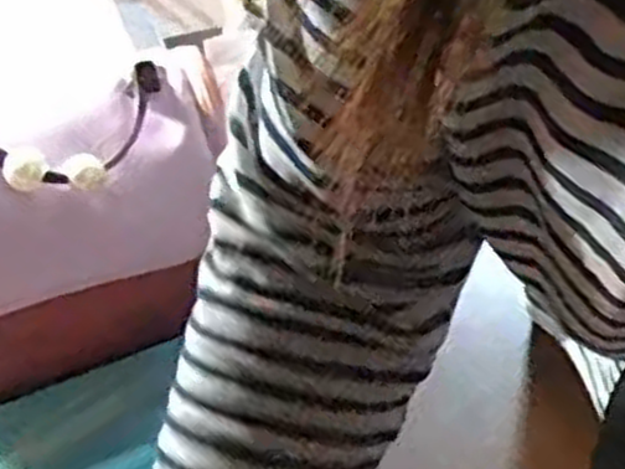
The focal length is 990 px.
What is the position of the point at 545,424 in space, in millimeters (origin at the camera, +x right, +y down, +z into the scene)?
(150, 123, 630)

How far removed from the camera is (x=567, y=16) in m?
0.240

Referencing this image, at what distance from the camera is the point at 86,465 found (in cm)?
62.4

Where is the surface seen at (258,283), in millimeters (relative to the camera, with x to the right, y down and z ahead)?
(-19, 17, 349)

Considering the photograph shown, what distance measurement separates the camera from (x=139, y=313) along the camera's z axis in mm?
651

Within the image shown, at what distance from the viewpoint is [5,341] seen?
2.033ft

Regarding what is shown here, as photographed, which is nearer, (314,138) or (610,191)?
(610,191)

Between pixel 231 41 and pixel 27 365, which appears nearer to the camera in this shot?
pixel 27 365

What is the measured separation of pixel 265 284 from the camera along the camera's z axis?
349 mm

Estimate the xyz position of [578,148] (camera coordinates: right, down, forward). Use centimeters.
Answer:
(7.1, -2.3, 26.2)

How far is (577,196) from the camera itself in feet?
0.891

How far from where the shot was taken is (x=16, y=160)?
0.568 meters

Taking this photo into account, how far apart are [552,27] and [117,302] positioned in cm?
44.2

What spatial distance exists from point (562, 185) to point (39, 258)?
39.2 cm

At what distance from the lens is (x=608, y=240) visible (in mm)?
268

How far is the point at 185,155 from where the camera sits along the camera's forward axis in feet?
2.020

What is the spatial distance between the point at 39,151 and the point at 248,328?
271 mm

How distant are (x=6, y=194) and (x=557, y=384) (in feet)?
1.155

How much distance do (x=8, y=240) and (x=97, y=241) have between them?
53 mm

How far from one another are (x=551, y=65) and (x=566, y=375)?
38.7 centimetres

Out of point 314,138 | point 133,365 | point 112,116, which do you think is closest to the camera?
point 314,138

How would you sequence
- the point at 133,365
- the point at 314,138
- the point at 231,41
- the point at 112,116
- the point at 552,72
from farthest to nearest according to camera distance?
the point at 231,41
the point at 133,365
the point at 112,116
the point at 314,138
the point at 552,72
